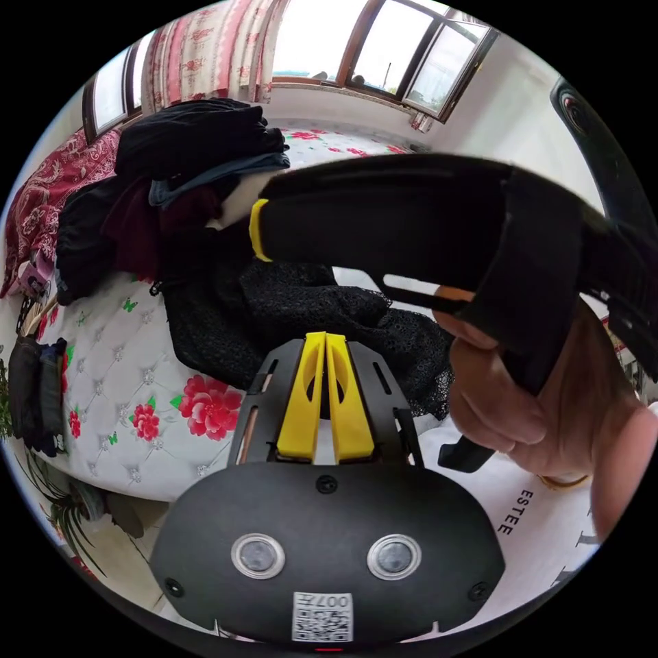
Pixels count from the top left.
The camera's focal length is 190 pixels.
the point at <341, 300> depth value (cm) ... 39.8
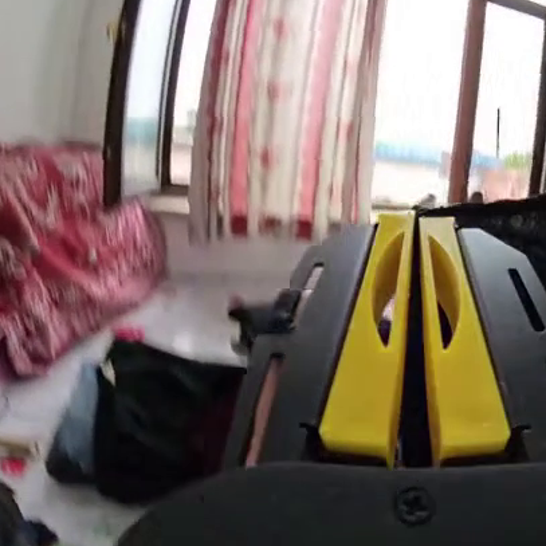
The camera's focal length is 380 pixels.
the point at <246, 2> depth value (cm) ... 224.6
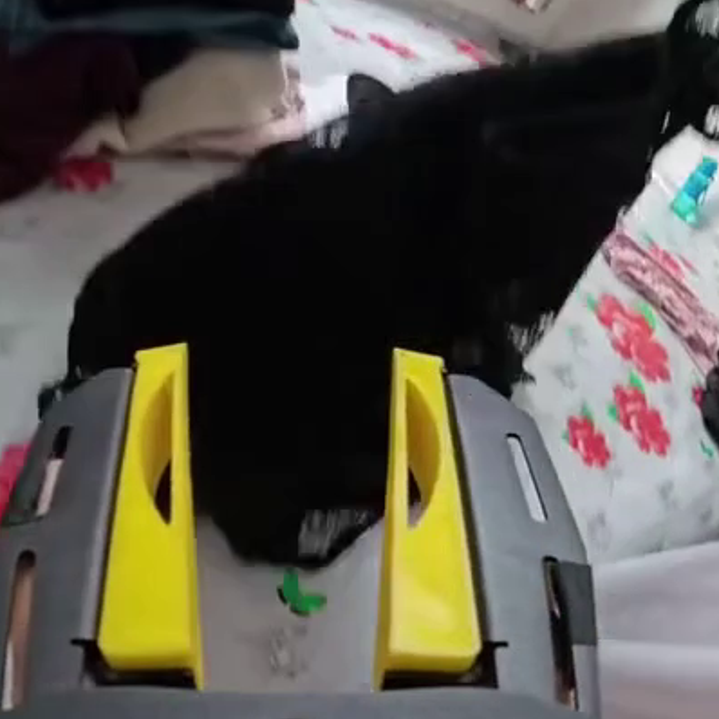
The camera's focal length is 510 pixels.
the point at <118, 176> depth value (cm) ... 67.8
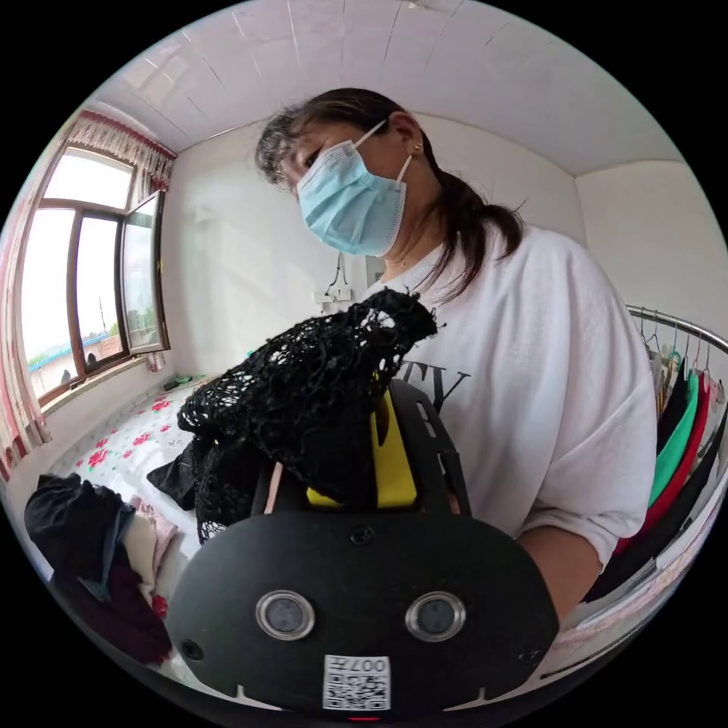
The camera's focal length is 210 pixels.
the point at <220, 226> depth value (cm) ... 177.7
